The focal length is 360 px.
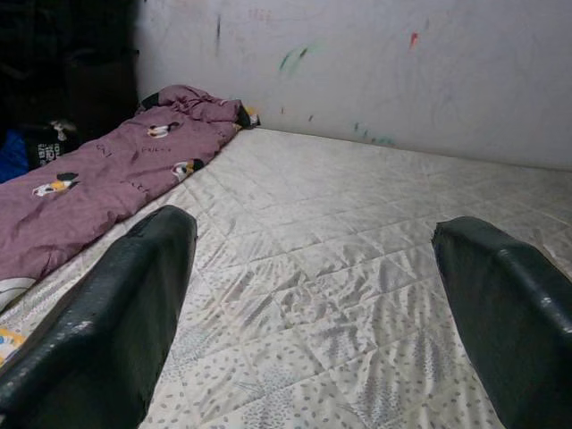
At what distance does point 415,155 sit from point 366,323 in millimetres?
914

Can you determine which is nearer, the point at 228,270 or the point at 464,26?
the point at 228,270

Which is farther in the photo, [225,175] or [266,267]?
[225,175]

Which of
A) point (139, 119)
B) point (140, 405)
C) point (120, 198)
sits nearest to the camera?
point (140, 405)

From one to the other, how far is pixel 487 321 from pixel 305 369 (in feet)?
1.70

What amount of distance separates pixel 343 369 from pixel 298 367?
6.9cm

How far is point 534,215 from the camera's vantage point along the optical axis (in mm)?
1015

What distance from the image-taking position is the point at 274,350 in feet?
1.89

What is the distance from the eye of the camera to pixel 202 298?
0.67 meters

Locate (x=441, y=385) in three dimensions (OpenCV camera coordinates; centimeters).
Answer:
(23.3, 25.7, 53.8)

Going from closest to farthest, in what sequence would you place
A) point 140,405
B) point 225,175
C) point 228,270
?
1. point 140,405
2. point 228,270
3. point 225,175

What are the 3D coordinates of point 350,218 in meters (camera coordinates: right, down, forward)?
(0.170, 0.017, 0.943)

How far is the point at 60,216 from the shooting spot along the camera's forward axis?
2.753ft

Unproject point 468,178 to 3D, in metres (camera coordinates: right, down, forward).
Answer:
(0.615, -0.113, 1.212)

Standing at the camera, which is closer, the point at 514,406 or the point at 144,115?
the point at 514,406

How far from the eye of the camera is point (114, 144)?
1215 millimetres

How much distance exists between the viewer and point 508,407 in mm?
72

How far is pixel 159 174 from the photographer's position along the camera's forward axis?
3.449ft

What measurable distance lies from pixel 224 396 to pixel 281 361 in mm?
98

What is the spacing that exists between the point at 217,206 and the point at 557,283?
92.0 cm

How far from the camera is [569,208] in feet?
3.49

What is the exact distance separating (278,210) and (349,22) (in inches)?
31.52

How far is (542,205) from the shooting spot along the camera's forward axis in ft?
3.52
